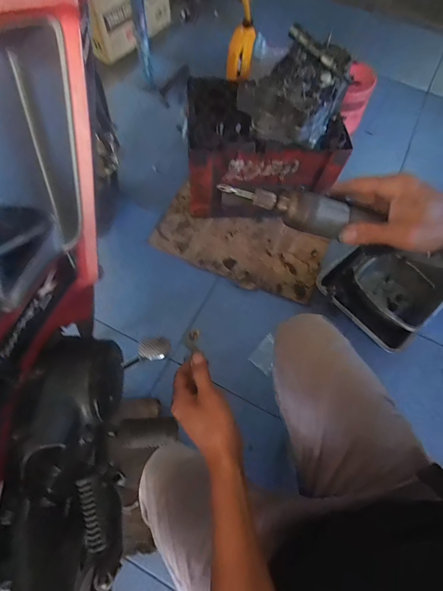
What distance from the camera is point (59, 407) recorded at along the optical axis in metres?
0.405

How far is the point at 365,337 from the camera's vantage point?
83.1 cm

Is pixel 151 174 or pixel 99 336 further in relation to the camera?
pixel 151 174

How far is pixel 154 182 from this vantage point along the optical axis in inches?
42.26

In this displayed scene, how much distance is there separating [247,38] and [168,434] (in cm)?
159.9

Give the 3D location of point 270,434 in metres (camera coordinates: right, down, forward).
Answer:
(0.123, 0.350, 0.742)

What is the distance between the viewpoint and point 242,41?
1.289m

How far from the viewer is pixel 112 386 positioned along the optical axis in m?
0.455

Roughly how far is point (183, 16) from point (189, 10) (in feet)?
0.147

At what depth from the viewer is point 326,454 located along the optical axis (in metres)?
0.422

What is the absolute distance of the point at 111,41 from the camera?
1343mm

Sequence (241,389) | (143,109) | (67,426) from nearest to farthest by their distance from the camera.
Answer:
(67,426), (241,389), (143,109)

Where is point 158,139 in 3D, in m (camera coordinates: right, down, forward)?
(-0.257, -0.639, 1.216)

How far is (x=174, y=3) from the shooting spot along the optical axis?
1761 mm

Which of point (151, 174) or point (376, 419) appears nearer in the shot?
point (376, 419)

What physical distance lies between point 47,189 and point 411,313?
0.974 metres

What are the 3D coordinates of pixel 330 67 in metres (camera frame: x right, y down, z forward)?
(0.261, -0.546, 0.708)

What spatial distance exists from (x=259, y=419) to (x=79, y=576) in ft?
1.606

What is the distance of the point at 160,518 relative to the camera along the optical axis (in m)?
0.512

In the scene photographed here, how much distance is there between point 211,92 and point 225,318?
0.664 meters

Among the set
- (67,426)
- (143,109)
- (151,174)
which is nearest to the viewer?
(67,426)

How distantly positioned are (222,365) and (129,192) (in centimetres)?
63.9

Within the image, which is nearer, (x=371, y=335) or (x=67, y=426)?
(x=67, y=426)
